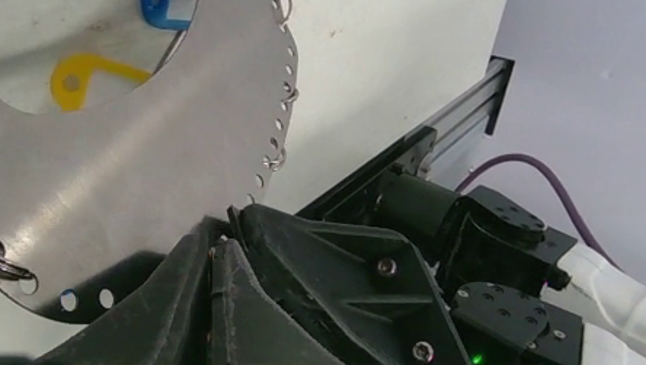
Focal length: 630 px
Q1. What's the z-distance of the spot at (300, 346) from the camera? Round it.
A1. 0.08 meters.

Q2. I need to know which of the spot at (58, 341) and the spot at (86, 45) is farther from the camera.
A2. The spot at (58, 341).

Q3. Give a pixel on the yellow tag, and its distance along the optical axis in m. Answer absent if you can't see it.
A3. (93, 79), 0.21 meters

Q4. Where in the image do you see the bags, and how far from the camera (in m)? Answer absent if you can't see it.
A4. absent

